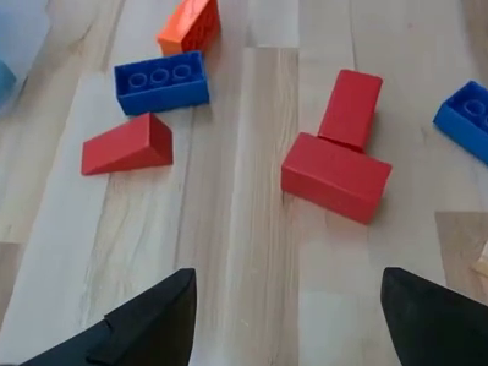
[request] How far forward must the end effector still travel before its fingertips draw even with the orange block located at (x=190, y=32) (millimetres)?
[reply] 228 millimetres along the approach axis.
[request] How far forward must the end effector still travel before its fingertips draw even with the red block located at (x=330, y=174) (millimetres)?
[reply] 133 millimetres along the approach axis.
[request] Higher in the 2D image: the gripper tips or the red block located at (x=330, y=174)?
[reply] In the 2D image, the red block located at (x=330, y=174) appears higher than the gripper tips.
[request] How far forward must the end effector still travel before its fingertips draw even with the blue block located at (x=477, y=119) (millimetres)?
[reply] 171 millimetres along the approach axis.
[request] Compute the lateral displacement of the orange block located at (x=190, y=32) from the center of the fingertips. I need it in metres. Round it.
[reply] It comes to 0.06 metres left.
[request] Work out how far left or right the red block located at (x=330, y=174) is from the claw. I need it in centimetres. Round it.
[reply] 4 centimetres right, more or less.
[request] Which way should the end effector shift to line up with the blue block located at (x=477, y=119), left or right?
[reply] Should be right.
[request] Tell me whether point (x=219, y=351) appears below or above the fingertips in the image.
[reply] In the image, point (x=219, y=351) is below the fingertips.
